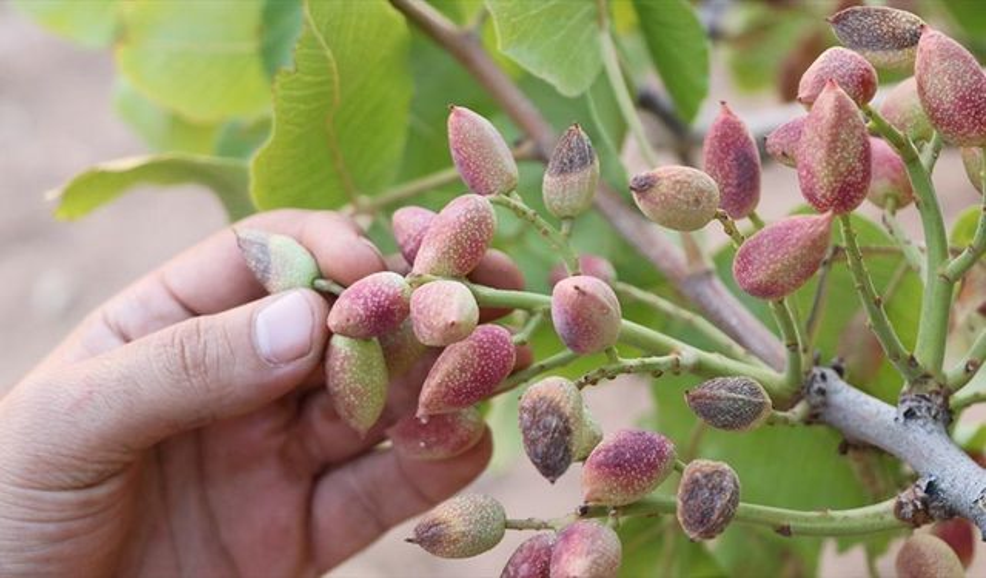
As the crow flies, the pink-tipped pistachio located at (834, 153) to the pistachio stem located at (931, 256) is 3.9 cm.
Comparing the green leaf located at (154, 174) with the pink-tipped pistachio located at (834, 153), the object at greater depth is the green leaf.
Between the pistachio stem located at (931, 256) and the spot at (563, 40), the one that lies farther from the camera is the spot at (563, 40).
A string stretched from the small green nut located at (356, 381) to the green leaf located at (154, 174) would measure 13.6 cm.
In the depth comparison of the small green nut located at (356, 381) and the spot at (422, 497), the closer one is the small green nut located at (356, 381).
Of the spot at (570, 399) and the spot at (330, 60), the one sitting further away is the spot at (330, 60).
